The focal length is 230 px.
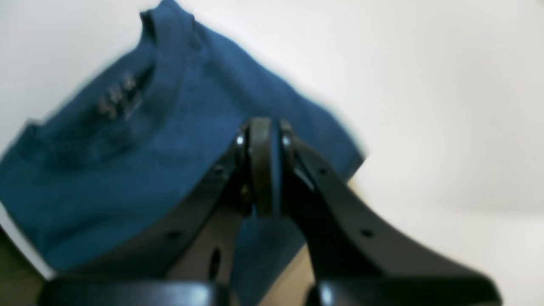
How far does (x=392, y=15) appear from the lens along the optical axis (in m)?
0.260

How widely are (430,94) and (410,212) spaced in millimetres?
120

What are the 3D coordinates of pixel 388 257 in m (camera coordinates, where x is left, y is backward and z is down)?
(-0.025, -0.049, 0.022)

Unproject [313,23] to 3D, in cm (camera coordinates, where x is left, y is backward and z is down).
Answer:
(-4.3, -24.9, -14.0)

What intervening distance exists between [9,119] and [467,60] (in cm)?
43.8

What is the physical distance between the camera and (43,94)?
8.02 inches

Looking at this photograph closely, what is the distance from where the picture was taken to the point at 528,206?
192mm

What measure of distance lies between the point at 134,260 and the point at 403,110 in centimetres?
23.6

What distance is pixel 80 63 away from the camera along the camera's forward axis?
0.216 metres

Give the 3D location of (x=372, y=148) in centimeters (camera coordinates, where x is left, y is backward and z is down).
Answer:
(-8.7, -20.3, -0.4)

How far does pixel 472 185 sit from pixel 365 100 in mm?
115

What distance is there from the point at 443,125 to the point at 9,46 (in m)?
0.417

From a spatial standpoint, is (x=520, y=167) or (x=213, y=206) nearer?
(x=213, y=206)

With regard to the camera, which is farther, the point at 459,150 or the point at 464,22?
the point at 464,22

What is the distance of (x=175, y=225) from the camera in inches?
2.37

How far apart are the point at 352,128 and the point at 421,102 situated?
7.7cm

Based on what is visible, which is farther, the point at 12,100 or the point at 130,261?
the point at 12,100

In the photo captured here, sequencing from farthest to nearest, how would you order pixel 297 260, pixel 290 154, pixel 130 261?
pixel 297 260 > pixel 290 154 > pixel 130 261

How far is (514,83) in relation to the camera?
23.7 cm

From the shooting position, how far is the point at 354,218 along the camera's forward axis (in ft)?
0.203

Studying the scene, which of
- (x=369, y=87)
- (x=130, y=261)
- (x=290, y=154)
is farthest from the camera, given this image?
(x=369, y=87)

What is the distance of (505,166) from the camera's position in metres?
0.204

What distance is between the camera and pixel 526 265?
0.176m
